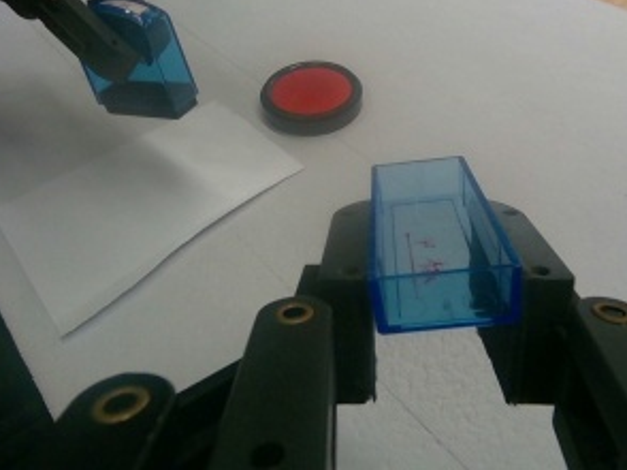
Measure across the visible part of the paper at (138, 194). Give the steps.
Actual size ~ 15.0 cm
Edges: (26, 275), (243, 121)
Size in pixels = sqrt((243 - 26)**2 + (275 - 121)**2) = 266 px
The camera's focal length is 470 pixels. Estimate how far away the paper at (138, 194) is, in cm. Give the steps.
Depth = focal length * actual size / size in pixels = 470 * 15.0 / 266 = 26.5 cm
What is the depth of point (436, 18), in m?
0.40
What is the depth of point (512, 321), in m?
0.07
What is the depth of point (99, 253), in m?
0.24
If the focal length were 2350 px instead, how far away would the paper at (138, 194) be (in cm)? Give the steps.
Depth = focal length * actual size / size in pixels = 2350 * 15.0 / 266 = 132.5 cm
